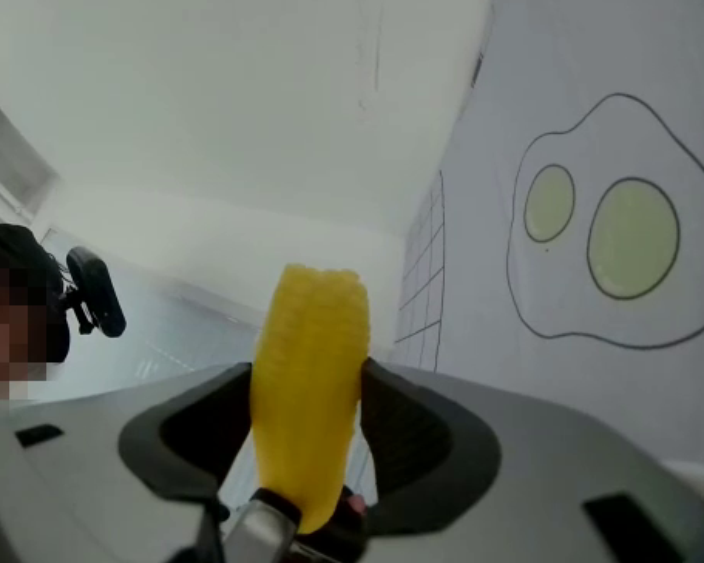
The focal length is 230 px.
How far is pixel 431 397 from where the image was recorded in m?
0.077

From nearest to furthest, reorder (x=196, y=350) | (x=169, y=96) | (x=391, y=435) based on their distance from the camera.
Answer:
(x=391, y=435), (x=169, y=96), (x=196, y=350)

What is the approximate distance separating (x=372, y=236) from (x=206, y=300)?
42.5 cm

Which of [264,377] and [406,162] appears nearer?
[264,377]

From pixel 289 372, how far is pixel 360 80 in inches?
13.15

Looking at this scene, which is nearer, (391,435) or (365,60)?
(391,435)

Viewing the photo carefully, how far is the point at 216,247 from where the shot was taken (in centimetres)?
52.8

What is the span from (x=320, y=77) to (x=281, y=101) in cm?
7.5

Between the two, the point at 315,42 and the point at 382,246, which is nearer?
the point at 315,42

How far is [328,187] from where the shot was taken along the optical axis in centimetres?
44.6

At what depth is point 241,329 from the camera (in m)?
0.478

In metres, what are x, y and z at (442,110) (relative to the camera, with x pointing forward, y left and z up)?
(0.261, -0.130, 0.222)

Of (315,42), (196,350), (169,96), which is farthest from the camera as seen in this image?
(196,350)

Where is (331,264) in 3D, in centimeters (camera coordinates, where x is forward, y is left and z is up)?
(52.5, 4.6, 3.8)

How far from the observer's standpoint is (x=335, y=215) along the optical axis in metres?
0.528

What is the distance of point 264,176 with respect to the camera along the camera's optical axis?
17.49 inches

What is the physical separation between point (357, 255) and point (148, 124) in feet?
1.867

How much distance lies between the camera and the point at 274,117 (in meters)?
0.307

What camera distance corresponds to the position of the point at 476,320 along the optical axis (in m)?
0.188

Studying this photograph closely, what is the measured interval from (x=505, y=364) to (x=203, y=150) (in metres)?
0.588

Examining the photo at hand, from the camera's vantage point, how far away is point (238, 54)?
206mm

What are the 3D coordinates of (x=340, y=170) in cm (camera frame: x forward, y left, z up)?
(40.0, 1.6, 20.4)

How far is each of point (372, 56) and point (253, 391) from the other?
0.346 m
